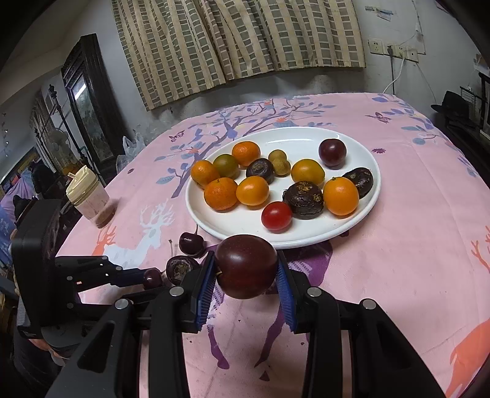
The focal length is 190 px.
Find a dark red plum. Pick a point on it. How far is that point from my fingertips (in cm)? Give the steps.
Where the fingertips would meet: pixel (247, 260), depth: about 12.9 cm
Dark red plum: pixel (246, 266), depth: about 9.5 cm
Ahead = object depth - fingertip depth = 9.5 - 12.9 = -3.4 cm
Right of the fingertips: about -0.1 cm
Down from the fingertips: about -0.6 cm
Straight-line distance = sqrt(ahead^2 + right^2 + down^2) = sqrt((-3.4)^2 + (-0.1)^2 + (-0.6)^2) = 3.5 cm
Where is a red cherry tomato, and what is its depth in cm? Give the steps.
Pixel: (276, 215)
Opposite edges: (265, 228), (288, 205)
Size in the image = sqrt((288 - 265)^2 + (228 - 205)^2) = 33 px
True size: about 3.1 cm
Distance = focal length * true size / size in the image = 190 * 3.1 / 33 = 17.8 cm
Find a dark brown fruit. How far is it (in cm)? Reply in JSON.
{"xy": [181, 268], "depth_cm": 17.6}
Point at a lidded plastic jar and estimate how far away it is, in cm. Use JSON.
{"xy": [89, 196], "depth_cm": 27.7}
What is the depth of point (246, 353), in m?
0.119
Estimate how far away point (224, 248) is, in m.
0.105
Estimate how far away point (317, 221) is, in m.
0.189
